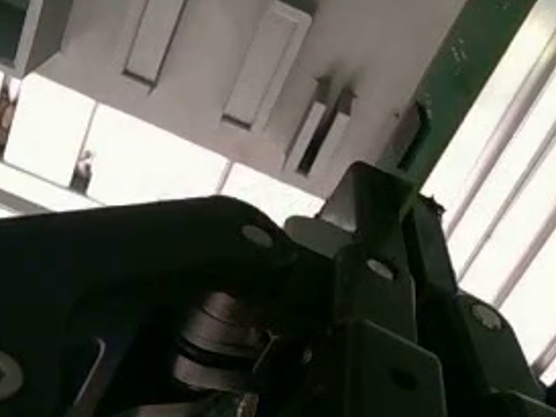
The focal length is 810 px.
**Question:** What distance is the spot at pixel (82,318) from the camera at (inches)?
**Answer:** About 3.5 in

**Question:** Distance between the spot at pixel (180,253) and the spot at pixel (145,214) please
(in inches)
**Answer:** About 0.3 in

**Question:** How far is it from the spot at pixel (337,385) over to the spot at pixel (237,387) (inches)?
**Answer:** About 1.0 in

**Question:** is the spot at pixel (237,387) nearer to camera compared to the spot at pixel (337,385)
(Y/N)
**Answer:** N

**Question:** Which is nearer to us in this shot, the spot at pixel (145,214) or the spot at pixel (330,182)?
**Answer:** The spot at pixel (145,214)

